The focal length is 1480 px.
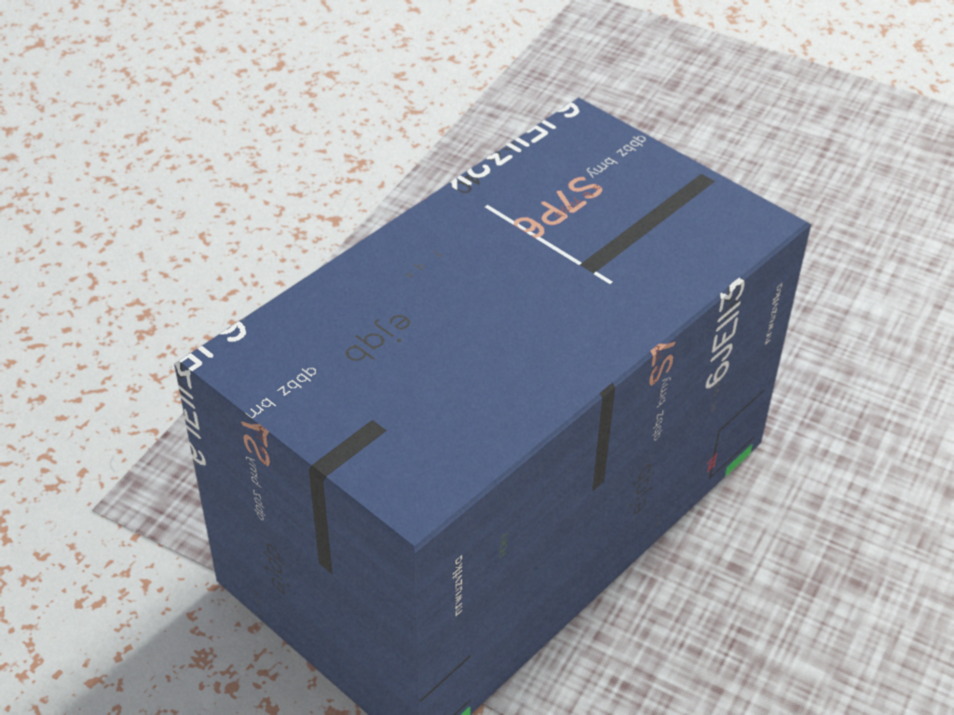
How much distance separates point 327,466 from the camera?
26.9cm

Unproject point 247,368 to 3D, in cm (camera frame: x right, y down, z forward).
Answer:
(-4.4, 0.2, 28.6)

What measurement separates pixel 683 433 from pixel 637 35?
0.21 meters

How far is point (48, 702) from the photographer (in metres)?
0.32

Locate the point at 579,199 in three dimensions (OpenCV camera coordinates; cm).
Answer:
(2.2, -3.4, 32.3)

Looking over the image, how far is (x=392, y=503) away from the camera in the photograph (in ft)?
0.86

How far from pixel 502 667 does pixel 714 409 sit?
0.244ft

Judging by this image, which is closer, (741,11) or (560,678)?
(560,678)

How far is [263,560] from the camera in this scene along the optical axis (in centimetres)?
31.1

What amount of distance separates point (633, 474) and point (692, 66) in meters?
0.21

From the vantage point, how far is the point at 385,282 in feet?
1.00

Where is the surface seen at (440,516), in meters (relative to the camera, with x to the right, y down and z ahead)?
(-0.007, 0.028, 0.262)

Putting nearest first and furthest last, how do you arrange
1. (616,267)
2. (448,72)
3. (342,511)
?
(342,511), (616,267), (448,72)

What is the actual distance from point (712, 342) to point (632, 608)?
0.07 metres

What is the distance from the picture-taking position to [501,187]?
1.067 ft

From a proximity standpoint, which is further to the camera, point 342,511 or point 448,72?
point 448,72

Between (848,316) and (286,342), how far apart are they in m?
0.18

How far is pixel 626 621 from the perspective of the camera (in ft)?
1.10

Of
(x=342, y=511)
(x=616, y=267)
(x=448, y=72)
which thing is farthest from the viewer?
(x=448, y=72)

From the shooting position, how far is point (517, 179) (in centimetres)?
32.7

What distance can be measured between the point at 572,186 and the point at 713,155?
5.48 inches

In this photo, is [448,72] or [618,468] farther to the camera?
[448,72]

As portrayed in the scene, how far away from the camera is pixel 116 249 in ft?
1.38
